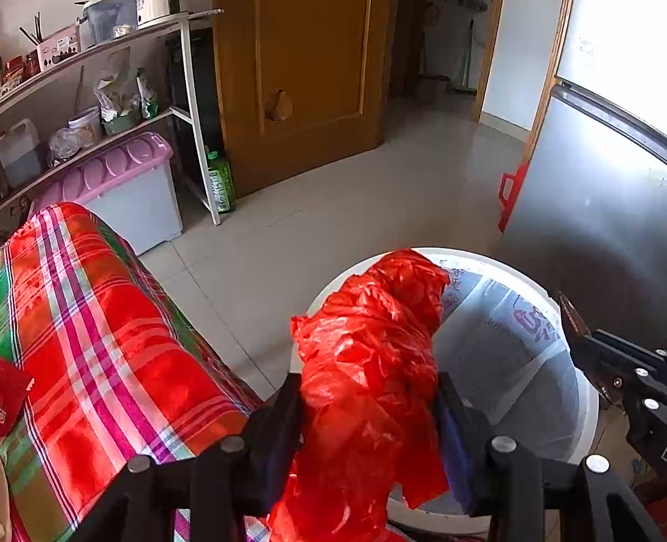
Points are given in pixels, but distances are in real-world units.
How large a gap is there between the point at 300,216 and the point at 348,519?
3.633ft

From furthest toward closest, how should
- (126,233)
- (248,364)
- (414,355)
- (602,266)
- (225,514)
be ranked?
1. (126,233)
2. (248,364)
3. (602,266)
4. (414,355)
5. (225,514)

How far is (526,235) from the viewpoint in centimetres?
59.6

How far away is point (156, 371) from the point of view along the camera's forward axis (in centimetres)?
16.0

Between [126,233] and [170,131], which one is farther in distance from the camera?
[170,131]

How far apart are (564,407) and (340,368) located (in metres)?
0.232

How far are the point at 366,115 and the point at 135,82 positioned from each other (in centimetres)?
99.2

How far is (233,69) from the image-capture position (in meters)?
0.904

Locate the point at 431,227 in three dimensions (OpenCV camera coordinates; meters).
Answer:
(0.344, -0.156, 1.119)

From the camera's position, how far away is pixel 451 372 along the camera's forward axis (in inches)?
13.43

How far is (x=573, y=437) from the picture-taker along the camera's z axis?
0.168m

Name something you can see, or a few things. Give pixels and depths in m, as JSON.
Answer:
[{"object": "red plastic bag", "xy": [371, 378], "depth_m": 0.087}]

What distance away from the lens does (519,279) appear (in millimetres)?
268

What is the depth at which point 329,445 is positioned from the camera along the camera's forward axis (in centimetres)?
7.8

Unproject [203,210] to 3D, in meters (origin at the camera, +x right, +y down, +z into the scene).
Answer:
(-0.498, -0.236, 1.173)

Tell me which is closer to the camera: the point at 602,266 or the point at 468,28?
the point at 602,266

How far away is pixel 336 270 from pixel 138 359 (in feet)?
2.643

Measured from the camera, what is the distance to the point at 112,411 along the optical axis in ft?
0.451
